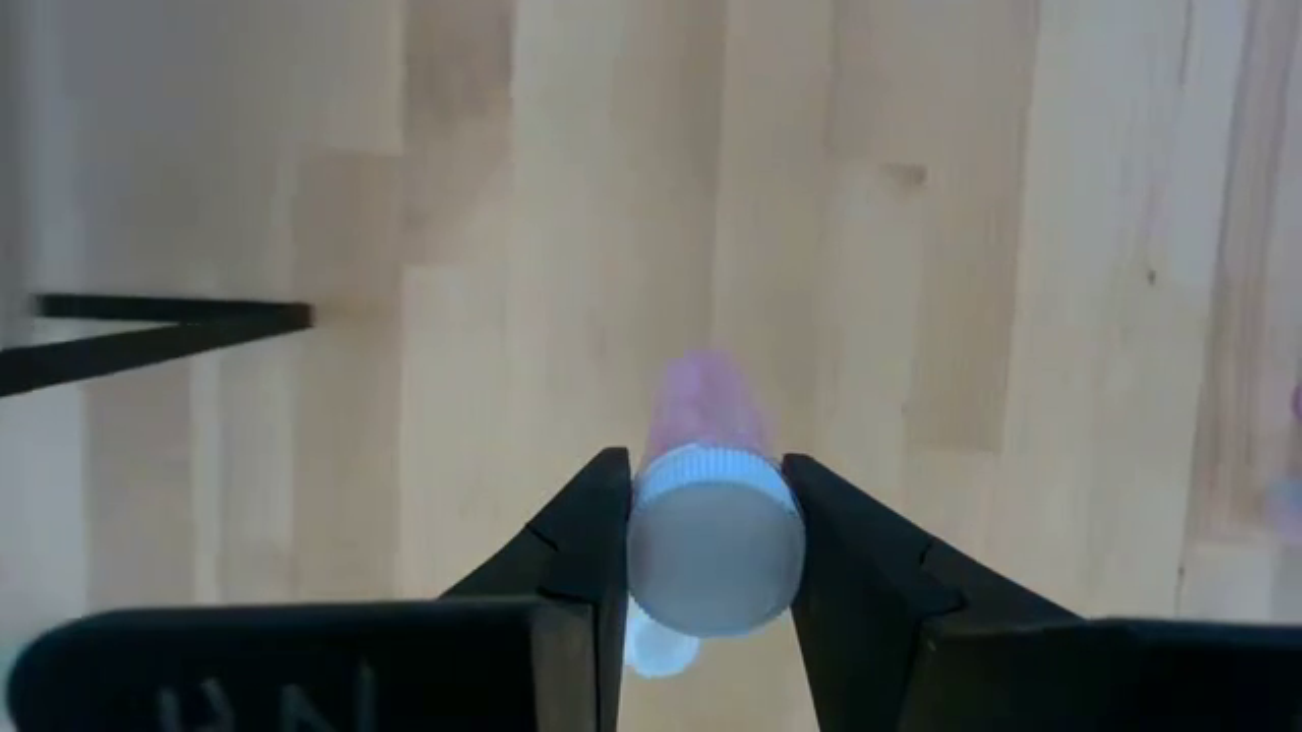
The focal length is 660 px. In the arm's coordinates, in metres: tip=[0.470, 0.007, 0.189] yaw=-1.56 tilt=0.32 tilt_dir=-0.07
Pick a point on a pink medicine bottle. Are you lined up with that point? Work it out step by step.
Pink medicine bottle: at (704, 407)
Where the gripper would land: (717, 486)
Error right in the picture ≈ -0.002 m
Error up in the picture ≈ 0.013 m
Picture right, in the arm's axes = (cos(yaw), sin(yaw)) = (cos(-1.56), sin(-1.56)) = (0.011, -1.000)
Picture up, in the arm's axes = (-sin(yaw), cos(yaw)) = (1.000, 0.011)
Move = error right × picture right + error up × picture up = -0.002 × (0.011, -1.000) + 0.013 × (1.000, 0.011) = (0.013, 0.002) m
New position = tip + move = (0.470, 0.007) + (0.013, 0.002) = (0.483, 0.009) m
Length of the move = √(0.013² + 0.002²) = 0.013 m
Lined up (within 0.02 m)? 0.013 < 0.02, so yes
